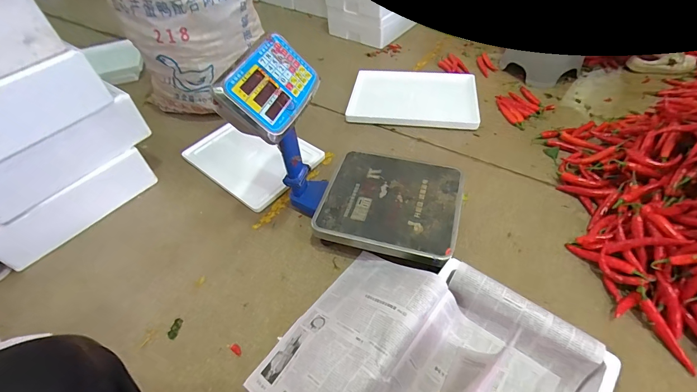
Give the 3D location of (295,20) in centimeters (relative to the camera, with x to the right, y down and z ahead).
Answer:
(-27.8, -91.4, 174.2)

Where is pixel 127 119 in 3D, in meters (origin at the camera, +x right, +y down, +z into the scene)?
(-0.591, -0.204, 0.895)

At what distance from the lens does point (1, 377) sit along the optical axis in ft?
0.804

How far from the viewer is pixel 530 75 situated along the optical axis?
1252mm

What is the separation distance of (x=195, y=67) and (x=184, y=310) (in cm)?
72.0

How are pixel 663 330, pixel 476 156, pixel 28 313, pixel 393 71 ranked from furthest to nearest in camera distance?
pixel 393 71 → pixel 476 156 → pixel 28 313 → pixel 663 330

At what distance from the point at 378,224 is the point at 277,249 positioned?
27.8 cm

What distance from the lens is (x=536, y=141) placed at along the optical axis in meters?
1.052

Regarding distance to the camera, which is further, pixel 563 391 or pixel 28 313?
pixel 28 313

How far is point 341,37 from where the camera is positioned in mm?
1596

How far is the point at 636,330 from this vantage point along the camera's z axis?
67.9 cm

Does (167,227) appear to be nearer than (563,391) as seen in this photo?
No

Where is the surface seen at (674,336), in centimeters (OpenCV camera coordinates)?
(63.1, 27.2, 64.8)

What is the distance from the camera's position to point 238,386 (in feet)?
2.154

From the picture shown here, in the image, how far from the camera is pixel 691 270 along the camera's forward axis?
0.664 meters

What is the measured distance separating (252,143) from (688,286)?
110.7 centimetres

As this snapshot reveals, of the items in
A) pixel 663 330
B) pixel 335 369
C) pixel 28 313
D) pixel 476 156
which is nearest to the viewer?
pixel 335 369

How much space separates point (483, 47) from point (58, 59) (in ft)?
4.852

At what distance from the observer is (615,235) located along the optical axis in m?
0.774

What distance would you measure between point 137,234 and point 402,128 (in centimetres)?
87.4

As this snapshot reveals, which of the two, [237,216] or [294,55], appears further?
[237,216]

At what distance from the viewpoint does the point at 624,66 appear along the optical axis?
1285mm

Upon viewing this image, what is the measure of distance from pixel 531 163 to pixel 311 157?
658 millimetres
